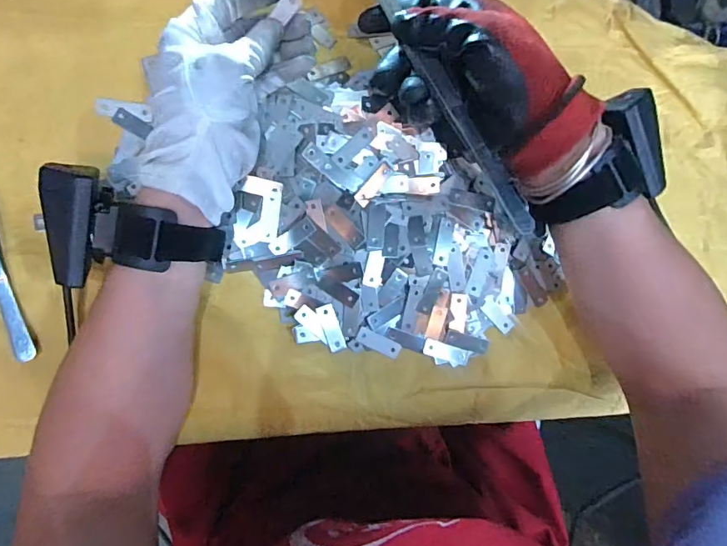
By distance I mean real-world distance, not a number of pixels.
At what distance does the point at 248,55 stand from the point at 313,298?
6.44 inches

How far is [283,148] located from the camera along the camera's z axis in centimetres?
32.7

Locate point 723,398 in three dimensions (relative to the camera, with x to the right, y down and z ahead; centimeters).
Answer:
(21.4, 7.5, 29.7)

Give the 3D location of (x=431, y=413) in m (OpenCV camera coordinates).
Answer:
(0.051, 0.107, 0.361)

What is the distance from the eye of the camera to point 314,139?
1.081 feet

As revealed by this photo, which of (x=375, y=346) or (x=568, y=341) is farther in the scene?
(x=568, y=341)

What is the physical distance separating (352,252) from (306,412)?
0.121 m

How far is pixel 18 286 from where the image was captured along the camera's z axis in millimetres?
288

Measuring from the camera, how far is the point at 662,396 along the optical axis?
0.315 meters

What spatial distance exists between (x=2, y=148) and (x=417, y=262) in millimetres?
292

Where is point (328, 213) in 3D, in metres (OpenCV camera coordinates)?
(-0.026, -0.043, 0.335)

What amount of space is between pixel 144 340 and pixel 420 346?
19.6 cm

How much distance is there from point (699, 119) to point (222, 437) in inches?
18.31

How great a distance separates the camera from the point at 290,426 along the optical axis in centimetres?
33.8

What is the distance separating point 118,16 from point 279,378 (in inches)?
10.95

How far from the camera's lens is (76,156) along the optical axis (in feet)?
1.008

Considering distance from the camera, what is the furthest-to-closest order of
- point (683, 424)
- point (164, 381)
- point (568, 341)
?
point (568, 341) → point (683, 424) → point (164, 381)

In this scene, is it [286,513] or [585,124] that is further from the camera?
[286,513]

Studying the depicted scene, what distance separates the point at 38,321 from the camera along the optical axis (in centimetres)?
29.3

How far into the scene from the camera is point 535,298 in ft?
1.253

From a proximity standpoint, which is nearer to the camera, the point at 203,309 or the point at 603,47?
the point at 203,309

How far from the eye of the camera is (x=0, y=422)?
295mm

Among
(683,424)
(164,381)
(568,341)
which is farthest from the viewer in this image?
(568,341)
